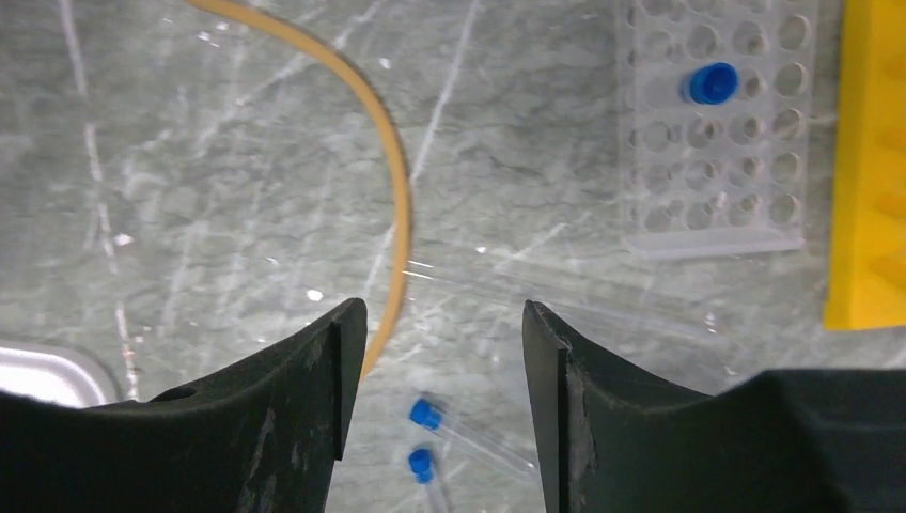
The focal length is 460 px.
fingertips → the yellow rack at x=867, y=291:
23.5 cm
